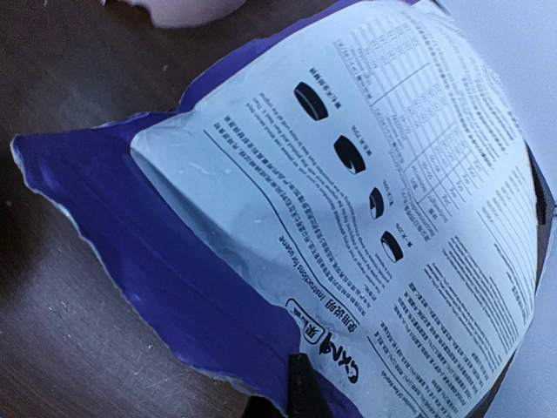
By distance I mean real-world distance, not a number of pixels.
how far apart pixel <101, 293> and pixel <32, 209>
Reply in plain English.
It comes to 77 millimetres.
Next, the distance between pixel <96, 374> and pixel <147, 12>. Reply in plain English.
Estimated: 283 millimetres.
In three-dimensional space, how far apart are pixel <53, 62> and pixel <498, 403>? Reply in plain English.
I'd say 687 millimetres.
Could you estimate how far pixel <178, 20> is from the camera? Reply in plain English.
Roughly 203 millimetres from the viewpoint.
